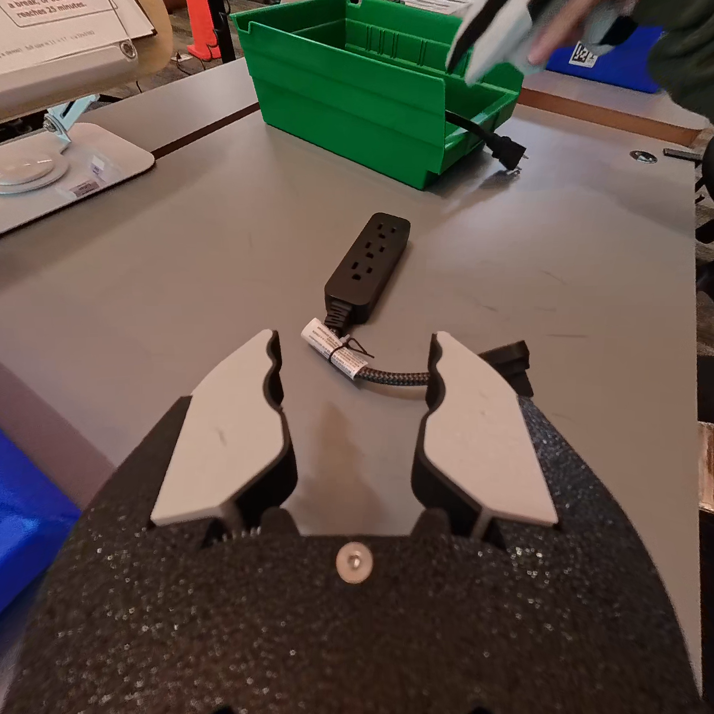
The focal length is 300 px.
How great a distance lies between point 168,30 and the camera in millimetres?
295

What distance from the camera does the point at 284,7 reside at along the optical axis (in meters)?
0.375

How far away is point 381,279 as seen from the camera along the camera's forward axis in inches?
9.48

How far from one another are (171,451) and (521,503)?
7.9cm

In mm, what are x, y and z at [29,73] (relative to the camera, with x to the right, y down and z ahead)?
(-240, -208, 219)

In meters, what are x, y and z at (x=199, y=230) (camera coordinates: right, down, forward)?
(-0.157, -0.126, 0.299)

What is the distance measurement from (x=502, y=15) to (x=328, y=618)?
388mm

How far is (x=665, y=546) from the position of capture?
0.169 meters

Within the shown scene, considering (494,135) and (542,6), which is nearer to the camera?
(542,6)

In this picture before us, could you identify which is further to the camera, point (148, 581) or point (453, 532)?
point (453, 532)

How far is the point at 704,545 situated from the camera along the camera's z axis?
7.67 inches

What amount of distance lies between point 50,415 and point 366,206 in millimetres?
323

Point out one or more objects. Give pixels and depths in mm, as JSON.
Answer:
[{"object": "white label", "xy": [330, 354], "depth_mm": 207}, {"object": "grey table", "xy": [154, 309], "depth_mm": 244}, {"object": "flat plug", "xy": [510, 363], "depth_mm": 194}, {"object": "black power strip", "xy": [367, 263], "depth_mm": 249}, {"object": "green bin", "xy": [367, 89], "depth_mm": 303}, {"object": "blue board", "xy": [610, 66], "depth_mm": 511}]

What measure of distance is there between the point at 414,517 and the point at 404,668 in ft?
0.476

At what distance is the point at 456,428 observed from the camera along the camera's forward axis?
79 millimetres

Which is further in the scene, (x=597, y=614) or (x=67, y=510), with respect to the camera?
(x=67, y=510)

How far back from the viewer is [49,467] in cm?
17.8

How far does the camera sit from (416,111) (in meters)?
0.291
